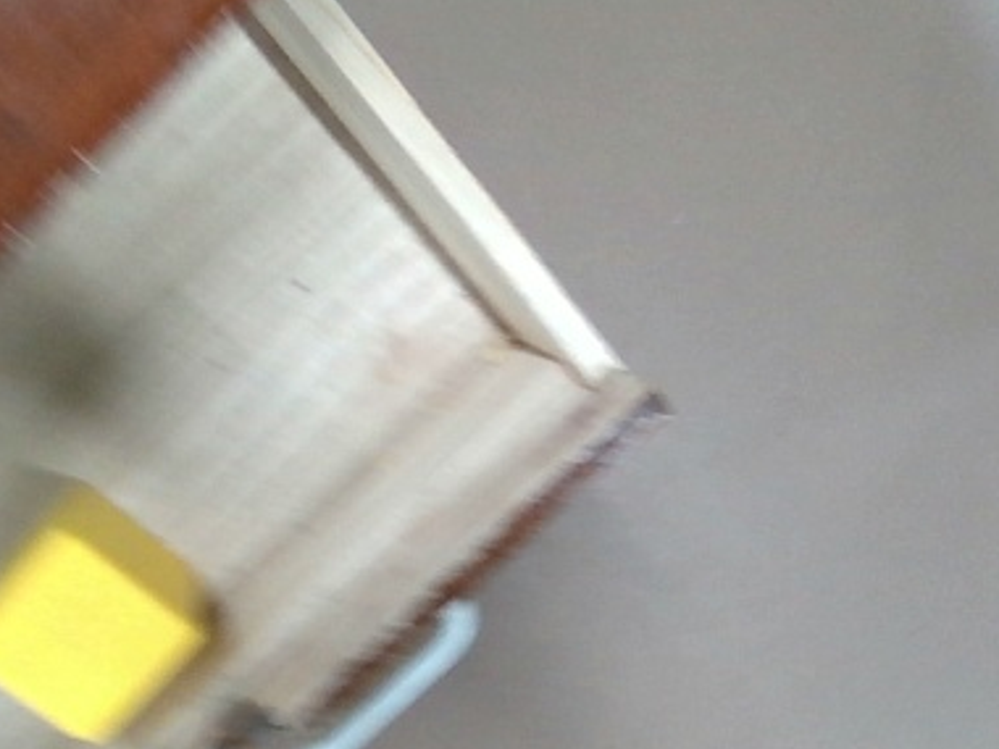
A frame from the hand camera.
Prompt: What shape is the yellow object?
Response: It is shaped like a box, with flat faces and straight edges.

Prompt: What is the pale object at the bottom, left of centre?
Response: It looks like a handle on the front of a drawer.

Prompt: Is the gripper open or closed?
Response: The gripper can't be clearly seen in this photo, so I can't tell.

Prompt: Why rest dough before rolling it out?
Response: Resting relaxes the gluten, so the dough rolls out more easily without springing back.

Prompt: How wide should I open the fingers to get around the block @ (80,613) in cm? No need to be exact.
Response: Just about 6 cm.

